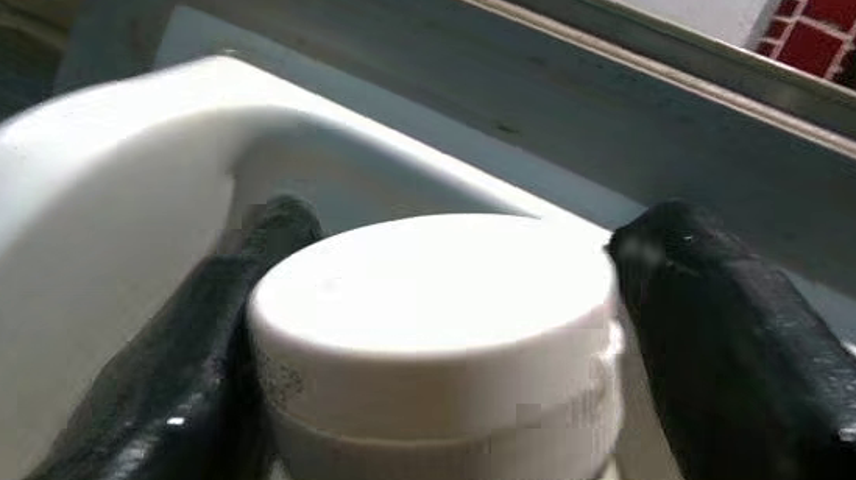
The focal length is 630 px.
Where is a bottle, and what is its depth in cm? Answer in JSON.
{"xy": [438, 351], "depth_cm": 5.6}
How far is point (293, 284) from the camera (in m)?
0.071
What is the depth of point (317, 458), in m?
0.061
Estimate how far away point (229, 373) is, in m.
0.064
